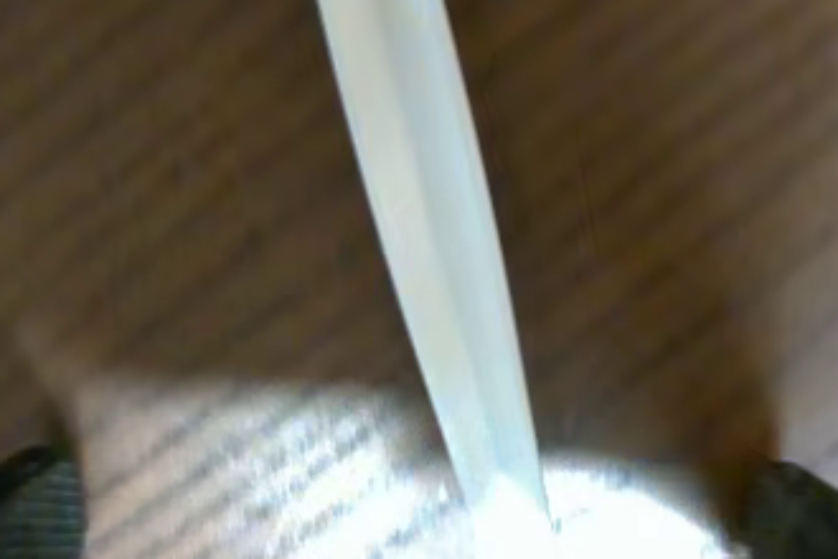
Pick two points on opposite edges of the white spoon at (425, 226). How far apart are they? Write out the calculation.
Real size ≈ 1.2 cm
Endpoints: (379, 238), (490, 210)
Size in the image = √((490 − 379)² + (238 − 210)²) = 114 px
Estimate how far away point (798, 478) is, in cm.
8.7
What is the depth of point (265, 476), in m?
0.095
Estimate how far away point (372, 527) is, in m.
0.097
